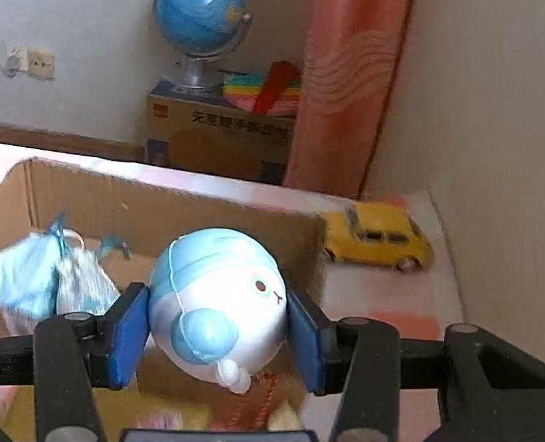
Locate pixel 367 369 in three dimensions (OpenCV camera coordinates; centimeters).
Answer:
(1.6, 2.5, 8.1)

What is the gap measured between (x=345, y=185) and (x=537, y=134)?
1.981 feet

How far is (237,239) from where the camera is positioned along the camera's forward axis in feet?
0.465

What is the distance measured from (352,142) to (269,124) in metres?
0.227

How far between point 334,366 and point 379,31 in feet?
2.427

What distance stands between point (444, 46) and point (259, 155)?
1.895 feet

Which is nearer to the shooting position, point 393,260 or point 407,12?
point 393,260

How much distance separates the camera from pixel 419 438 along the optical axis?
28.2cm

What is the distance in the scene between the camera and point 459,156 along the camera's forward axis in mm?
465

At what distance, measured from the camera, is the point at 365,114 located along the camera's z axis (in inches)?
32.64

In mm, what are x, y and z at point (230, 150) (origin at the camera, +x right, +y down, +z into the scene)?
(-91, -153, 1072)

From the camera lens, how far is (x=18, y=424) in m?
0.192

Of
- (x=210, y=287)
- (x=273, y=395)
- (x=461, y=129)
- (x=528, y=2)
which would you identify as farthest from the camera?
(x=461, y=129)

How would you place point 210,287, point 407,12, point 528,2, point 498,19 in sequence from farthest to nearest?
point 407,12, point 498,19, point 528,2, point 210,287

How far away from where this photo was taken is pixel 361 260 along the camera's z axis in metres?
0.406

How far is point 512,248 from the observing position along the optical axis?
0.327 metres

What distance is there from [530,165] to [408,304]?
0.142 metres

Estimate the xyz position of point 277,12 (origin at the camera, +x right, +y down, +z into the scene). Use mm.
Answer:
(18, -500, 1121)

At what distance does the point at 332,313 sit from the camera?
1.194 feet

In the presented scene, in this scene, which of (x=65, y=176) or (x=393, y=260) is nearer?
(x=65, y=176)

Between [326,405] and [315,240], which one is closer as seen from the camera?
[326,405]

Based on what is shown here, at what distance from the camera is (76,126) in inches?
53.21

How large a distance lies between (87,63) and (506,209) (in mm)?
1190
